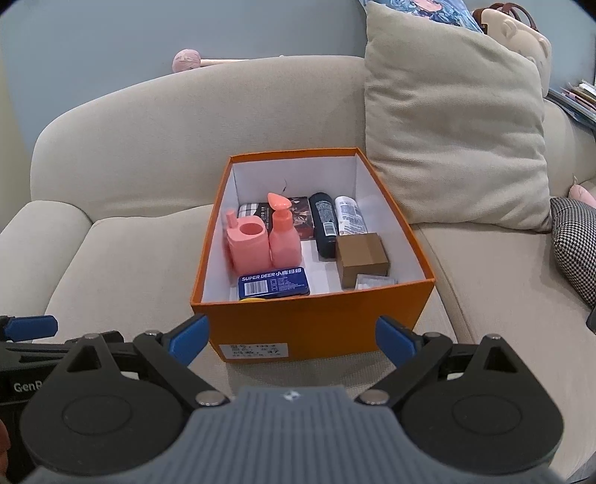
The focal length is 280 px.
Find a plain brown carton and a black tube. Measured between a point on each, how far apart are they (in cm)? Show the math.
Plain brown carton: pixel (363, 254), depth: about 32.3 cm
Black tube: pixel (323, 222), depth: about 39.2 cm
Gap across the image: about 6.1 cm
Depth gap = 39.2 - 32.3 = 6.9 cm
Distance = sqrt(gap across the image^2 + depth gap^2) = sqrt(6.1^2 + 6.9^2) = 9.2 cm
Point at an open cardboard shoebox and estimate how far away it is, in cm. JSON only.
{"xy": [319, 328], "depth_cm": 23.4}
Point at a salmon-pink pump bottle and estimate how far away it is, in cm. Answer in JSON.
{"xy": [284, 238], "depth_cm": 34.0}
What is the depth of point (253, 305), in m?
0.205
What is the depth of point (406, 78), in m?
0.356
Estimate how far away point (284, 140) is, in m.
0.491
